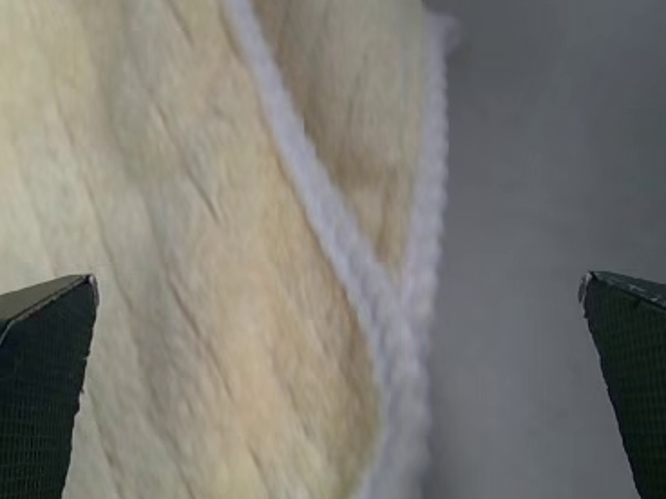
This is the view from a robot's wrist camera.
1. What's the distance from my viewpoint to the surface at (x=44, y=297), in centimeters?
8.6 cm.
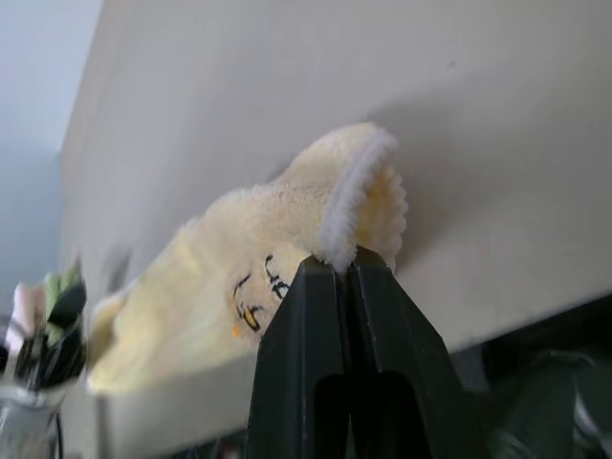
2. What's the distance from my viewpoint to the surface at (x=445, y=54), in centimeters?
14.6 cm.
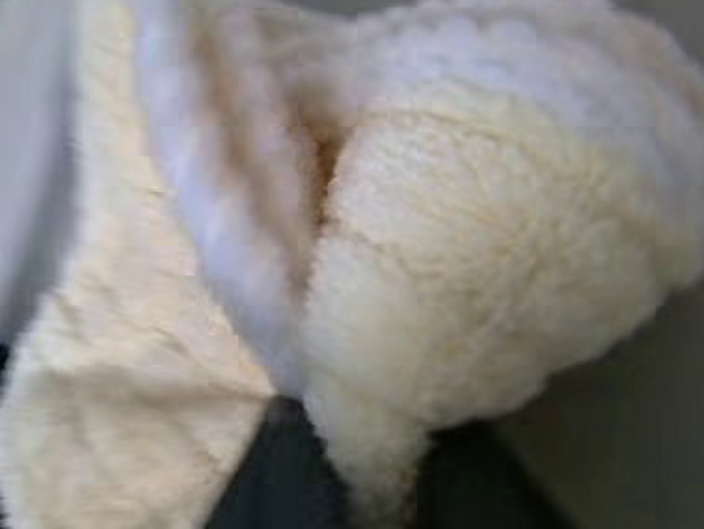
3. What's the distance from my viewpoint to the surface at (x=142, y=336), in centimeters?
13.1 cm.
